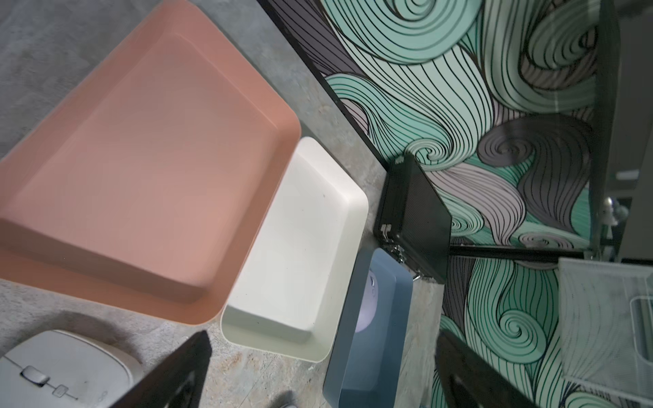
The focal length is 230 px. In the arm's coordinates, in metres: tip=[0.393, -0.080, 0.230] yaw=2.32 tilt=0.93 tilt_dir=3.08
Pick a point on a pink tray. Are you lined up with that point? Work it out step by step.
Pink tray: at (141, 158)
Where the gripper would land if it went straight down: (184, 275)
Offset right in the picture ≈ -0.046 m
Offset up in the picture ≈ 0.114 m
Picture right, in the arm's axes = (cos(yaw), sin(yaw)) = (cos(2.32), sin(2.32)) = (-0.681, 0.732)
Picture up, in the arm's axes = (-sin(yaw), cos(yaw)) = (-0.732, -0.681)
Move = offset right × picture right + offset up × picture up = -0.046 × (-0.681, 0.732) + 0.114 × (-0.732, -0.681) = (-0.052, -0.111) m
New position = tip + move = (0.393, -0.080) + (-0.052, -0.111) = (0.341, -0.191) m
Distance to move = √((-0.052)² + (-0.111)²) = 0.123 m
Lined up (within 0.02 m)? 0.123 ≥ 0.02, so no
